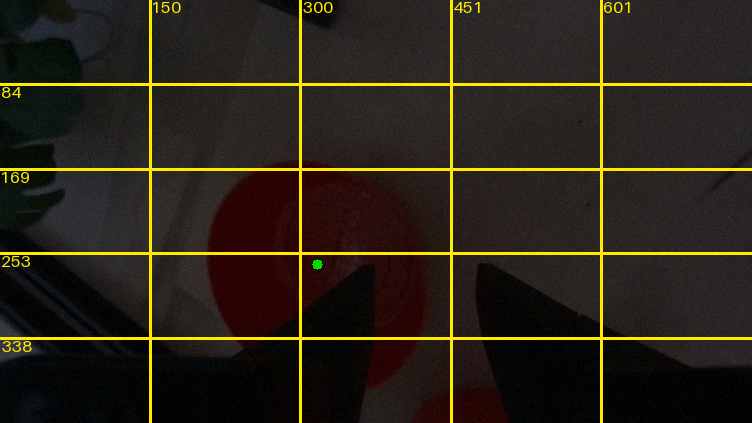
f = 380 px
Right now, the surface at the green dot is 12 cm from the gripper tips.
